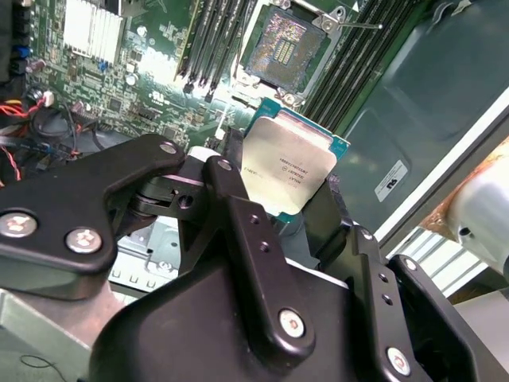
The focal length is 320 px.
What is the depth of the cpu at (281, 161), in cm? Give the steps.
True span ≈ 4.1 cm
Endpoints: (243, 140), (320, 184)
Span in pixels = sqrt((320 - 243)^2 + (184 - 140)^2) = 89 px
Depth = focal length * true span / span in pixels = 320 * 4.1 / 89 = 14.7 cm
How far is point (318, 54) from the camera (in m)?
0.278
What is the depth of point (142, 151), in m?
0.096
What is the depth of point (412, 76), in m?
0.248
